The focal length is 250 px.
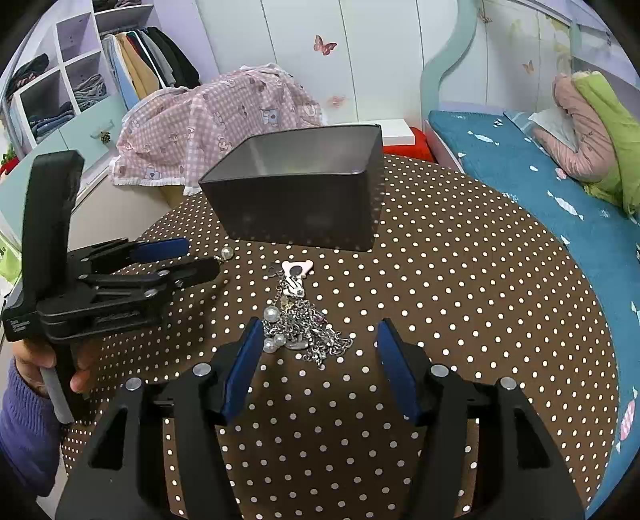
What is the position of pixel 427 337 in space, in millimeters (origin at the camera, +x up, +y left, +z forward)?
(-46, -65, 135)

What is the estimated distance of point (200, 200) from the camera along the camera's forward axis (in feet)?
1.017

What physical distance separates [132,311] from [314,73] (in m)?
1.428

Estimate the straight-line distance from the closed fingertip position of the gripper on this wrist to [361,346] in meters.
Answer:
0.031

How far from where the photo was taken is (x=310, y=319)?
152mm

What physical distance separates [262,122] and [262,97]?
12.0cm

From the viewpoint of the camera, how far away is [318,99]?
3.901 ft

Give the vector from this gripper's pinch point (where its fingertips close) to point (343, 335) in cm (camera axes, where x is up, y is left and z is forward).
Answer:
(-0.9, -1.4, 1.9)

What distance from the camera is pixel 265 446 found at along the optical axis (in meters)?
0.109

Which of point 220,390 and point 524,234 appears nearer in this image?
point 220,390

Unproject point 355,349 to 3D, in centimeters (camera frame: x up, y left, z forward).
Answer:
(-5.3, -2.1, 14.1)

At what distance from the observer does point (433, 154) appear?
1.095 metres

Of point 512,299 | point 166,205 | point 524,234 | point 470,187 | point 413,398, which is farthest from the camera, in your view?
point 166,205

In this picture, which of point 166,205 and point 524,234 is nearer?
point 524,234

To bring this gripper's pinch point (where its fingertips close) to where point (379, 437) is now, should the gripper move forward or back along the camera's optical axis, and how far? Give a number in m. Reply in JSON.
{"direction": "back", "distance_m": 0.026}

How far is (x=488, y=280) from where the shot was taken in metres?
0.148

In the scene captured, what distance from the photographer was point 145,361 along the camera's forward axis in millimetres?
158

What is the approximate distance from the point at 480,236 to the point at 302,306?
0.506ft

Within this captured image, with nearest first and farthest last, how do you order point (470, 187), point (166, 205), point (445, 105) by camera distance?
point (470, 187) < point (166, 205) < point (445, 105)

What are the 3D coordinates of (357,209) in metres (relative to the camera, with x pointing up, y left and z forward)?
(0.034, -0.024, 0.160)

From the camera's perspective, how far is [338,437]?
4.22 inches

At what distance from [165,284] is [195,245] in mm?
125

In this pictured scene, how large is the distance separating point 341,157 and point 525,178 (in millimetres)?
890

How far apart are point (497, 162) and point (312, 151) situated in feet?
3.000

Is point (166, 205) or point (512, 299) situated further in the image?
point (166, 205)

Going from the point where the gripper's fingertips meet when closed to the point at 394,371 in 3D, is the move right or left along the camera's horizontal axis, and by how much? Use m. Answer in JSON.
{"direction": "right", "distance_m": 0.029}

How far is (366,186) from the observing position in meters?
0.148
